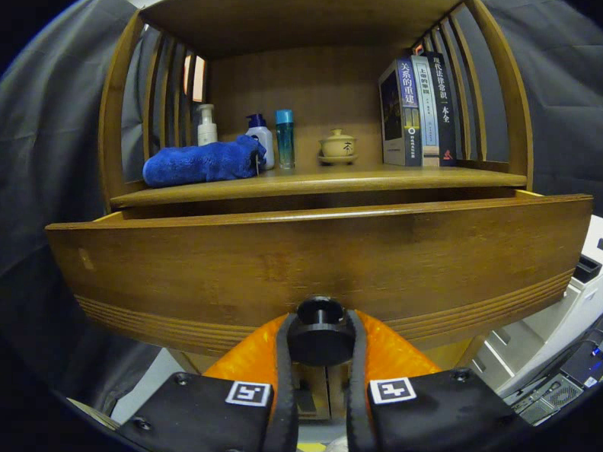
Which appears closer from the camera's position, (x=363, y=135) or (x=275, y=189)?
(x=275, y=189)

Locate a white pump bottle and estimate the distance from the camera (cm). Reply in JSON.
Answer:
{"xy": [206, 125], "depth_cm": 45.3}

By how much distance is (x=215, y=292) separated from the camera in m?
0.153

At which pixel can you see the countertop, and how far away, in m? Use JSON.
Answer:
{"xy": [317, 181], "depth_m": 0.226}

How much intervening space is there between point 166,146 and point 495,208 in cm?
46.0

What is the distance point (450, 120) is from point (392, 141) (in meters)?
0.130

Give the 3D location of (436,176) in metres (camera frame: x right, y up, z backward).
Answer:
(0.134, 0.056, -0.218)

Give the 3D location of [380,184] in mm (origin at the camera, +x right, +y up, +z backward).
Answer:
(72, 44, -219)

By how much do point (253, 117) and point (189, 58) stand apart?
0.234 m

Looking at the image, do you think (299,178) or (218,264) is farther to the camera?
(299,178)

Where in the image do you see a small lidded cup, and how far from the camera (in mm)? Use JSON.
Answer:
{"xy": [337, 146], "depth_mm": 457}

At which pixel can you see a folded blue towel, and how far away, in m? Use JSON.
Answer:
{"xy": [202, 163], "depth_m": 0.294}

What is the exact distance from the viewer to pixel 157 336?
175 millimetres

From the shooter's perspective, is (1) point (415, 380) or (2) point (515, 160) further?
(2) point (515, 160)

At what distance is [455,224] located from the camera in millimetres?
129

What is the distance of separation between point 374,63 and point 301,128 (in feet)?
0.876

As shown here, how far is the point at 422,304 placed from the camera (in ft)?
0.488

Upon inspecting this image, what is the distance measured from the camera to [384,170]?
0.979ft

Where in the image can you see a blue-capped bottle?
(260, 134)

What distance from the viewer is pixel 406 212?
0.421 feet

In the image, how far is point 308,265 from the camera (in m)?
0.142

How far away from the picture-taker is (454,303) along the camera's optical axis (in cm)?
14.8
